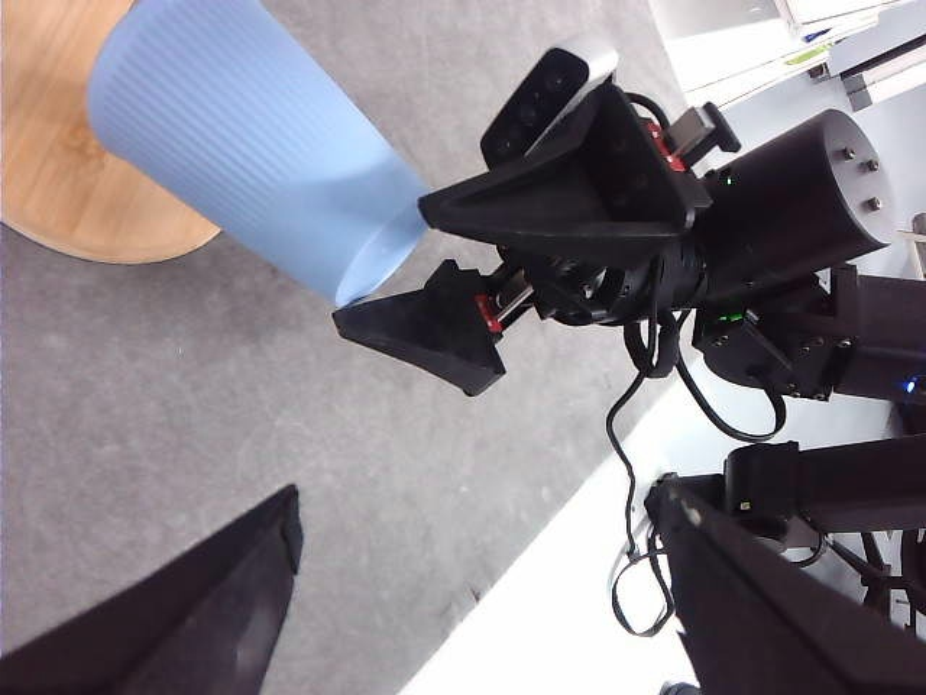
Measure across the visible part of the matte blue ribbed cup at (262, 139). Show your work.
Physical size ≈ 6.0 cm
Edge pixels: (208, 217), (316, 63)
Size in pixels = √((316 - 208)² + (217 - 63)²) = 188 px
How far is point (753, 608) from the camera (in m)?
0.09
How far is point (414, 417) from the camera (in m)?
0.45
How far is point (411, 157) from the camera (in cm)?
49.8
